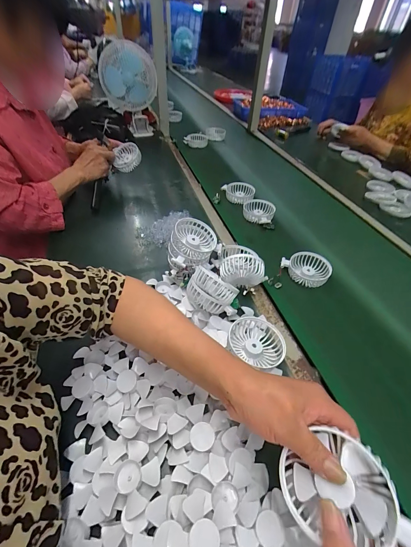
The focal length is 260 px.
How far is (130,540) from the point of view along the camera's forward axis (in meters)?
0.279

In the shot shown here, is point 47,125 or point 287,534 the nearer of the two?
point 287,534

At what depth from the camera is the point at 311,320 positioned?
20.41 inches

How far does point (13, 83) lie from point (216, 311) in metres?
0.675

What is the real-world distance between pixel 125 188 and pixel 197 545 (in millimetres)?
842

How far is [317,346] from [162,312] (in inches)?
12.68

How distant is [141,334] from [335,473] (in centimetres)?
23.2

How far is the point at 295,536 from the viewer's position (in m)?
0.280

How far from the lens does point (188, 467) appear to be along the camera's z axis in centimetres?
31.6

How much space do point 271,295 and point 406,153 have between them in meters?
0.928

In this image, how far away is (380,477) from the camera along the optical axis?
0.224m

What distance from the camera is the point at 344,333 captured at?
1.625 feet

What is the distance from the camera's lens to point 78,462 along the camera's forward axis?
331 mm

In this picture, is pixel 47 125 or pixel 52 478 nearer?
pixel 52 478

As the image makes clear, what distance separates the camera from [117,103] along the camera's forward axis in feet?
3.520

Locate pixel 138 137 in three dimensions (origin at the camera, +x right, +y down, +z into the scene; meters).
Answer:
(-0.288, -0.586, 1.119)

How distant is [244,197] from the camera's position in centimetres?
78.4

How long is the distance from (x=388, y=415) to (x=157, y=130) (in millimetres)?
1245

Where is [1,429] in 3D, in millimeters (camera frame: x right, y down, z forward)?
(-173, 132, 220)

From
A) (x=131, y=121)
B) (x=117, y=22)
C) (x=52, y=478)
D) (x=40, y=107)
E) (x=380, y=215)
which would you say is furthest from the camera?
(x=117, y=22)

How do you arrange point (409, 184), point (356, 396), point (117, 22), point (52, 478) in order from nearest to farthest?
1. point (52, 478)
2. point (356, 396)
3. point (409, 184)
4. point (117, 22)

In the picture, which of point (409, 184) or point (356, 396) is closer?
point (356, 396)

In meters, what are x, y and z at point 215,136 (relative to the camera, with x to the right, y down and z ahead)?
(0.044, -0.602, 1.141)
